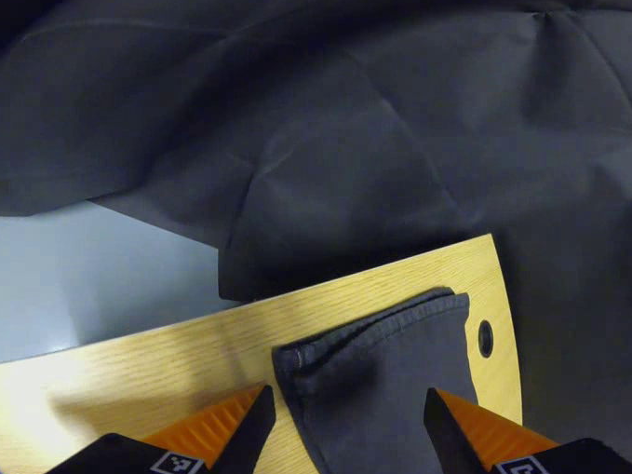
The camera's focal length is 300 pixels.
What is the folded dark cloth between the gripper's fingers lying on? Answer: A light wooden board
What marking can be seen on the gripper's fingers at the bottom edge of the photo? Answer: They have black and white square markers that look like printed codes.
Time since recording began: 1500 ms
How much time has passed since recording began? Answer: 1500 ms have passed since recording began.
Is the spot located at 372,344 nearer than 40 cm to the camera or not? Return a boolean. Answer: True
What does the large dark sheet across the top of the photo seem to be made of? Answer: It seems to be made of dark fabric.
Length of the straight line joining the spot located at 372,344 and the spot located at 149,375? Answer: About 14.8 cm.
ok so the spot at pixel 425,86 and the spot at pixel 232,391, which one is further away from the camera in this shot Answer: The spot at pixel 425,86.
